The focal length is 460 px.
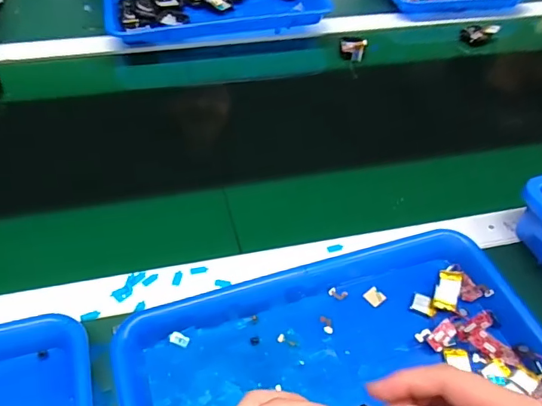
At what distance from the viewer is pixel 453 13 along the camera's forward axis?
0.799m

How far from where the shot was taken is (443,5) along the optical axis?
31.44 inches

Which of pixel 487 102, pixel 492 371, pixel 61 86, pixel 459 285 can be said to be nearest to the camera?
pixel 492 371

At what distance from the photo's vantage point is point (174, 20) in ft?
2.291

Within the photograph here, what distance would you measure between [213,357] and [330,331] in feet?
0.332

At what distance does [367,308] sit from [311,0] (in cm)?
52.9

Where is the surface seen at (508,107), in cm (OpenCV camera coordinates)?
(69.2, -27.4, 138.8)

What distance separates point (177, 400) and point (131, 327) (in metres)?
0.066

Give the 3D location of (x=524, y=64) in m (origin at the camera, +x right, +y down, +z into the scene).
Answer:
(0.691, -0.372, 1.311)

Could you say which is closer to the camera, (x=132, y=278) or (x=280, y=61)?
(x=132, y=278)

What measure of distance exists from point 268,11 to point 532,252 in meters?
0.514

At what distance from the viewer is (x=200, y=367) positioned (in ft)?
1.171

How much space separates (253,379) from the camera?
0.351 metres

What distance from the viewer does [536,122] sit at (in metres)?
1.356

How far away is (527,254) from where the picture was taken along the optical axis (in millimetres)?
465

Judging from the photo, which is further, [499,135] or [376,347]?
[499,135]

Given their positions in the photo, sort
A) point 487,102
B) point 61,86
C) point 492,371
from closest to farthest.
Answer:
point 492,371 < point 61,86 < point 487,102

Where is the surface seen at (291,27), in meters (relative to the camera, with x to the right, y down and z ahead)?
(0.030, -0.259, 0.720)

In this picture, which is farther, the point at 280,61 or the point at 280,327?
the point at 280,61

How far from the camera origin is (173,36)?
0.697 m

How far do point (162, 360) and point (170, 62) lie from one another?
0.501 meters

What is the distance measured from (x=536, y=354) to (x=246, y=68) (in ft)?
1.799

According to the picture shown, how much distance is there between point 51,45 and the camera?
0.657m
